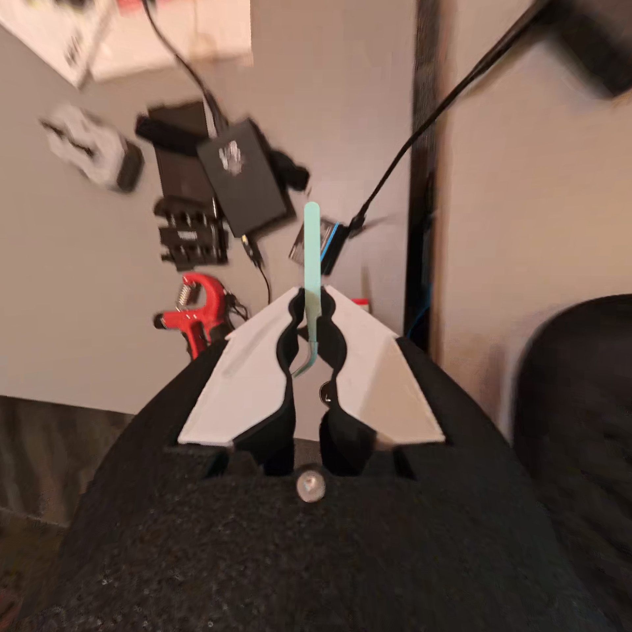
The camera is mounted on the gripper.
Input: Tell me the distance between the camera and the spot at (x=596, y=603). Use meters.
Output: roughly 0.118 meters
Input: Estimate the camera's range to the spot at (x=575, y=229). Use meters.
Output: roughly 0.133 meters
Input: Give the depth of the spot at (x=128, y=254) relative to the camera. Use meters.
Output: roughly 0.330 meters
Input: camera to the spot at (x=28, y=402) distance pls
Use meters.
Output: roughly 1.669 meters
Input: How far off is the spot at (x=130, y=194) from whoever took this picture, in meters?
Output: roughly 0.327 meters
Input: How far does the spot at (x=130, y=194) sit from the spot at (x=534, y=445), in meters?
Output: roughly 0.443 meters
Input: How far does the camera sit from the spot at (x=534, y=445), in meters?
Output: roughly 0.128 meters
